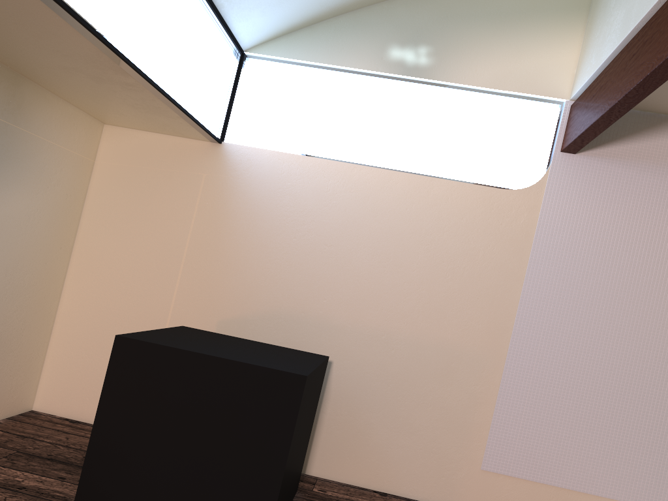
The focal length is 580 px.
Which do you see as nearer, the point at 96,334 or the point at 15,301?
the point at 15,301

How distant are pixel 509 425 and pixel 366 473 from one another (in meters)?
0.91

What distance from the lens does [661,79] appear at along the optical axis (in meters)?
2.28

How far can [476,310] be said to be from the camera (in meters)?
3.46

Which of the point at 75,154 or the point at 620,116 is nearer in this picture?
the point at 620,116

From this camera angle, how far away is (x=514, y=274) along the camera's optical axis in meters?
3.45

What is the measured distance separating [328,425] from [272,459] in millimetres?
1123

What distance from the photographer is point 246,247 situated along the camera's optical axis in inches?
143

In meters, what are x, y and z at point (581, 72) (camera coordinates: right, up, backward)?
(1.44, 1.17, -3.36)

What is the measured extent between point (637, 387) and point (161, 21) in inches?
127

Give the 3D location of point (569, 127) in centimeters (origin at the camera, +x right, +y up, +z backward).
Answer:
(137, 85, -337)

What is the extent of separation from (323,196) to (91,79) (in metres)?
1.44

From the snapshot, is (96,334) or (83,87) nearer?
(83,87)

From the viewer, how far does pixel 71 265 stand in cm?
375

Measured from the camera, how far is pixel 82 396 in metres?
3.71

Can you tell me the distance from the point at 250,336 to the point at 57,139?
5.29ft

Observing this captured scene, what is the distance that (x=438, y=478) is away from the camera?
11.4 feet

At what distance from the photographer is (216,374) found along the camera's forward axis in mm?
2482

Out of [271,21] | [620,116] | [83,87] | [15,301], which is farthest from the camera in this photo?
[271,21]

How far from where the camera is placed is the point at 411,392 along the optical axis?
3.49 metres

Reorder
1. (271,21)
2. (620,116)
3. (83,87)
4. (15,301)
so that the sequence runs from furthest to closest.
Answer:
(271,21) > (15,301) > (83,87) > (620,116)

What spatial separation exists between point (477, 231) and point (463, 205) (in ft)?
0.59

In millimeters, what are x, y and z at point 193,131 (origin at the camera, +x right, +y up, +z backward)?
(-851, 861, -3500)
